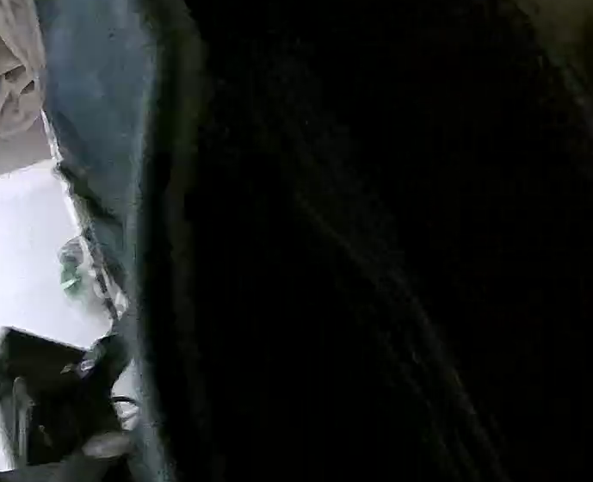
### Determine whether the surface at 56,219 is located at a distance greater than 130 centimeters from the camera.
Yes

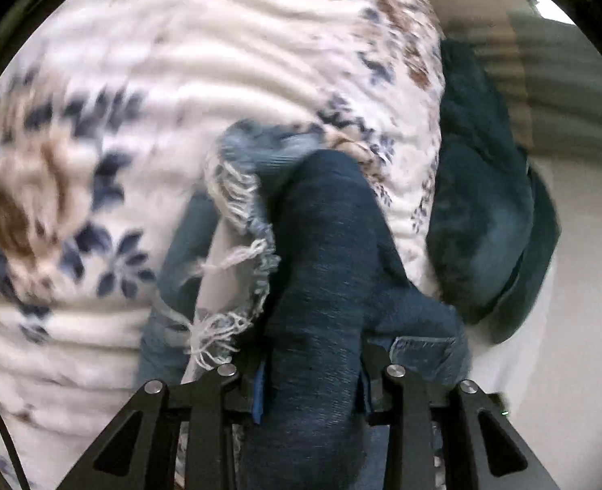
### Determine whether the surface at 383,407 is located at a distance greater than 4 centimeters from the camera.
Yes

